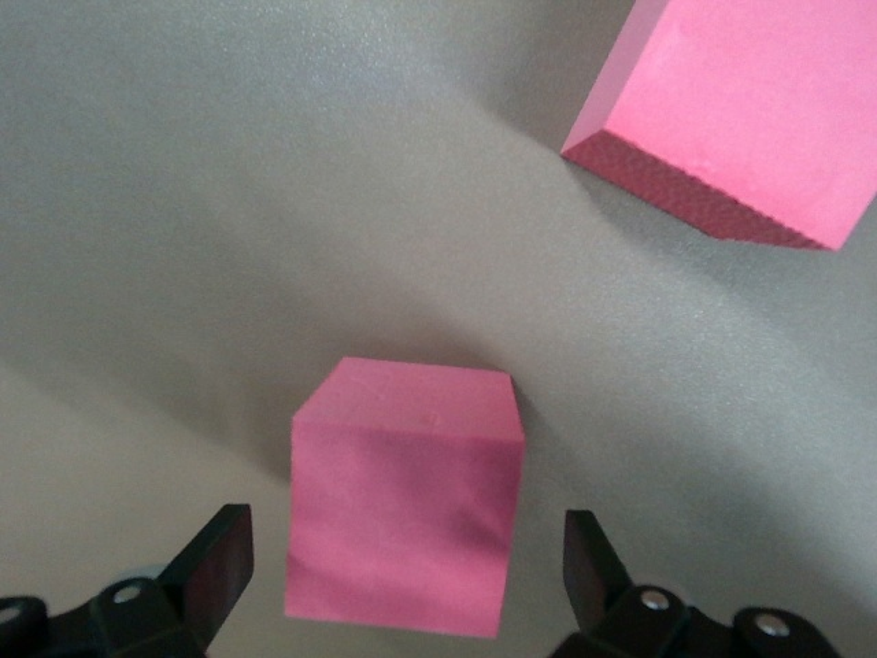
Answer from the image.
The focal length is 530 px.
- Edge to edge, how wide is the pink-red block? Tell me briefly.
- The real-world width of the pink-red block is close to 5.8 centimetres.
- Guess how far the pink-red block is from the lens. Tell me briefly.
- The depth of the pink-red block is 13.5 centimetres.
